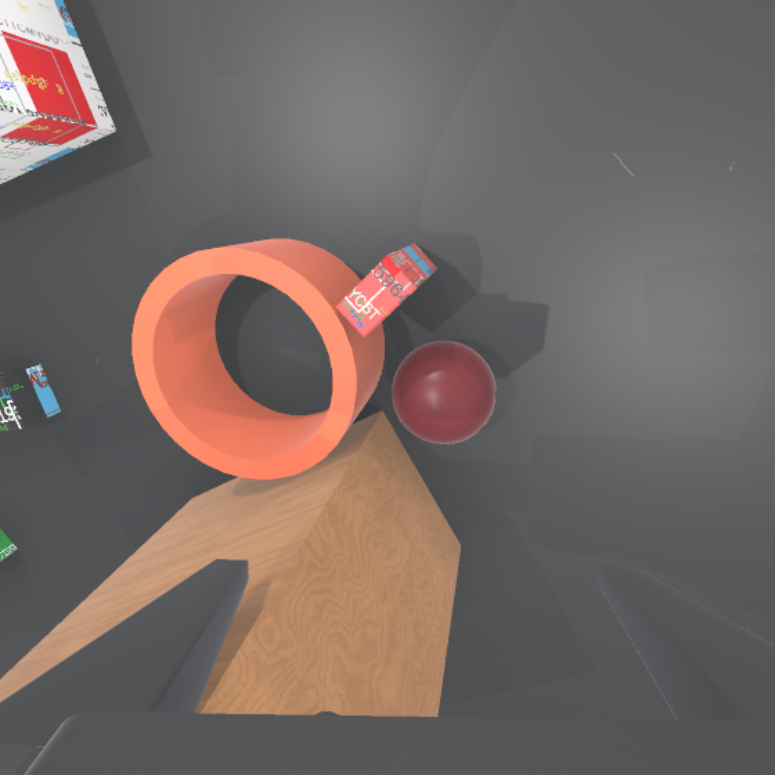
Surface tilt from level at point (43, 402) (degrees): 90°
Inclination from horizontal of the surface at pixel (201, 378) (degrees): 90°
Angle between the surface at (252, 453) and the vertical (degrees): 2°
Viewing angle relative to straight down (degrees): 23°
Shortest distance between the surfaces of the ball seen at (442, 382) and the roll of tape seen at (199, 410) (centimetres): 0.9 cm
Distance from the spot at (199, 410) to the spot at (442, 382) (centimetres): 11.0 cm
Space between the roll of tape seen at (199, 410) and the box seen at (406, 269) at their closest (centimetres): 0.4 cm
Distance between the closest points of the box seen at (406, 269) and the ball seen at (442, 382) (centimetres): 1.8 cm
